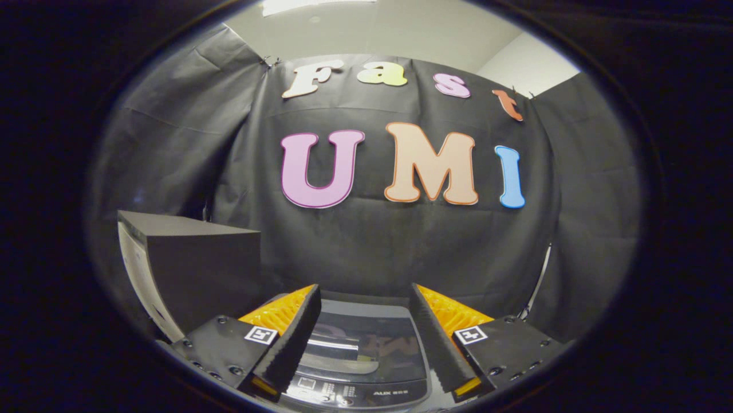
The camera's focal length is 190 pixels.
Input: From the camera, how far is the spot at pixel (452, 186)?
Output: ~55.9 cm
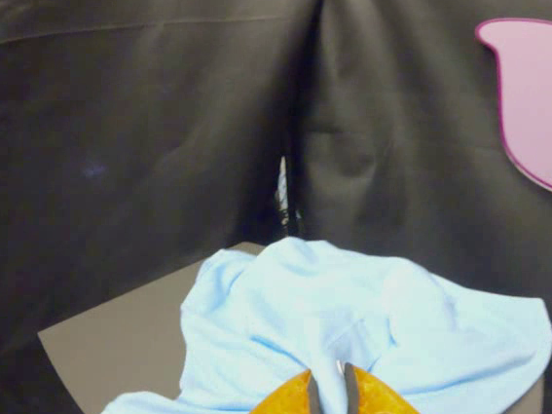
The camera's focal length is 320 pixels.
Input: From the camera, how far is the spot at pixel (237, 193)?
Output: ~41.7 cm
